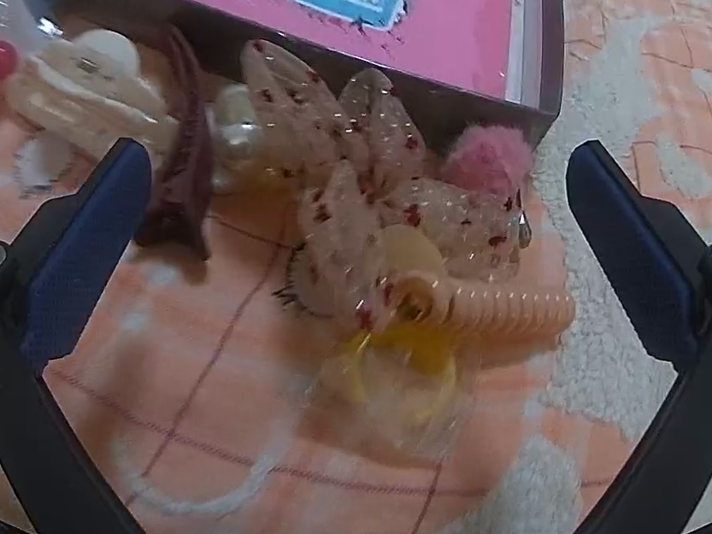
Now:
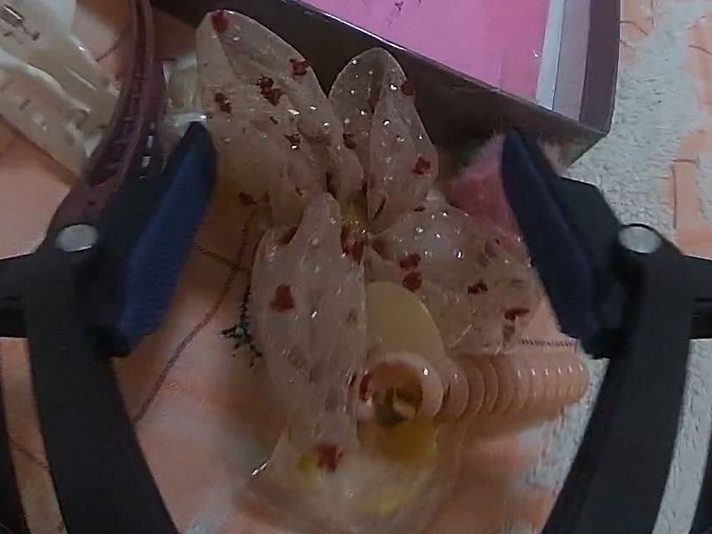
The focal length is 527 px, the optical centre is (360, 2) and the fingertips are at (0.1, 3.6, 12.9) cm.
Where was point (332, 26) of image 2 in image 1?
[335, 55]
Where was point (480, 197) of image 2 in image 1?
[463, 169]
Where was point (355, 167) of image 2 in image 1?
[363, 149]
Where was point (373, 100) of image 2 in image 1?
[370, 104]
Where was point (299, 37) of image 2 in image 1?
[312, 61]
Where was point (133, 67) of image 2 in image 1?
[187, 102]
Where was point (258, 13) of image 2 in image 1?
[281, 43]
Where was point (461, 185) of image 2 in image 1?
[448, 167]
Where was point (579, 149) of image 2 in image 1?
[539, 131]
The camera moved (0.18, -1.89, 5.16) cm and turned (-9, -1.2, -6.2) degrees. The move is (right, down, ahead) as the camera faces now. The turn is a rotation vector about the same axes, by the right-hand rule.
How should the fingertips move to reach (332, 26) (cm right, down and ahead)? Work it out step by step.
In image 1: (335, 55)
Lens distortion: small
With the camera's turn undone = (335, 55) rotated by (9, 1.2, 6.2) degrees = (345, -30)
Parallax in y = -30 - 26 = -56 px
Pixels from centre = -30 - 2 = -32 px
Depth = (focal length * move down - pixels from centre * move ahead) / parallax = (527 * (-1.89) - (-32) * 5.16) / (-56) = (-996.03 - (-165.12)) / (-56) = -830.91 / (-56) = 14.8 cm
Right of the camera = (x - centre x) * depth / focal length = (332 - 360) * 14.8 / 527 = -0.8 cm
Down from the camera = (y - centre y) * depth / focal length = (26 - 2) * 14.8 / 527 = 0.7 cm
Offset = (right, down, depth) - fingertips = (-0.8, 0.7, 14.8) - (0.1, 3.6, 12.9) = (-0.9, -2.9, 1.9) cm
Is that point where the fingertips would close? no
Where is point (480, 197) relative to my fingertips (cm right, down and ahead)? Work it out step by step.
In image 1: (463, 169)
Lens distortion: significant, but it mostly cancels in the depth
With the camera's turn undone = (463, 169) rotated by (9, 1.2, 6.2) degrees = (457, 92)
Parallax in y = 92 - 197 = -105 px
Pixels from centre = 92 - 2 = 90 px
Depth = (focal length * move down - pixels from centre * move ahead) / parallax = (527 * (-1.89) - 90 * 5.16) / (-105) = (-996.03 - 464.4) / (-105) = -1460.43 / (-105) = 13.9 cm
Right of the camera: about 3.4 cm
Down from the camera: about 5.5 cm
Offset = (right, down, depth) - fingertips = (3.4, 5.5, 13.9) - (0.1, 3.6, 12.9) = (3.3, 1.9, 1.0) cm
Is that point where the fingertips would close? no
